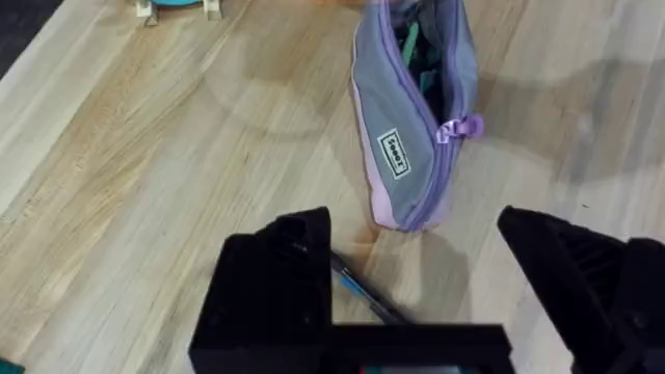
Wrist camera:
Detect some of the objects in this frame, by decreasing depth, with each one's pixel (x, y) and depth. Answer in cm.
1. teal object: [408, 49], 36.9 cm
2. teal object: [426, 78], 35.9 cm
3. black pen: [384, 311], 32.9 cm
4. gray pencil case: [411, 145], 29.3 cm

